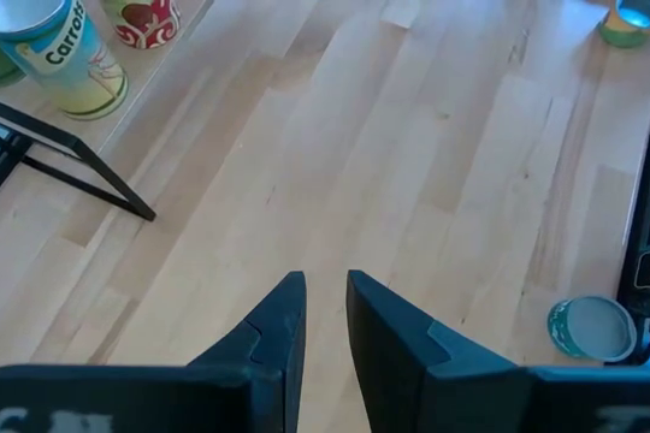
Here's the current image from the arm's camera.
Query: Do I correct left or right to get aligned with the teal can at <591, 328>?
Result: right
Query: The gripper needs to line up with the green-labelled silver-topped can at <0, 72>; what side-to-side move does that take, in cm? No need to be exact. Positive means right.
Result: -26
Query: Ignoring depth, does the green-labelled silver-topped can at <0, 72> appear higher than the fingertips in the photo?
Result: yes
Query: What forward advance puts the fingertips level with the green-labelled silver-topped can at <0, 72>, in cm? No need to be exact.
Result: 27
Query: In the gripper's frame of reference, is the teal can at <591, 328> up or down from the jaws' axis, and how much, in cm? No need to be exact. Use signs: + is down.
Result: 18
